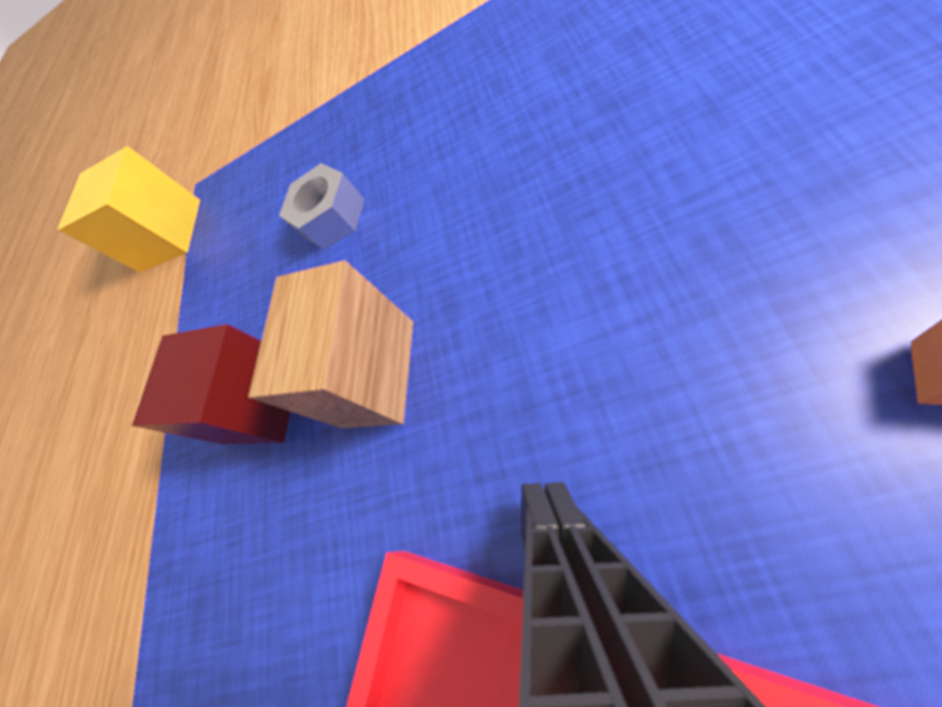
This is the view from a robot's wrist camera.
How much should the end effector move right or left, up or down, and forward or back to get to the spot at column 484, row 24 (cm)?

left 1.0 cm, up 22.4 cm, forward 18.2 cm

Depth reading at the block at pixel column 334, row 349 (cm)?

14.0 cm

State the gripper-frame displacement from the fingertips to the nut at pixel column 330, row 212. Report lengths in cm.

left 9.5 cm, up 10.6 cm, forward 11.7 cm

Could you say whether the cube at pixel column 208, row 389 or the block at pixel column 130, row 212 is closer to the end effector tips?

the cube

If the hand keeps moving straight where it points, how far until the fingertips are level with the spot at column 95, row 231 (cm)?

17.6 cm

how far to the spot at column 724, row 64 from the fingertips
Report lengths in cm.

20.5 cm

Camera view: the block at pixel column 334, row 349 left or right of the gripper?

left

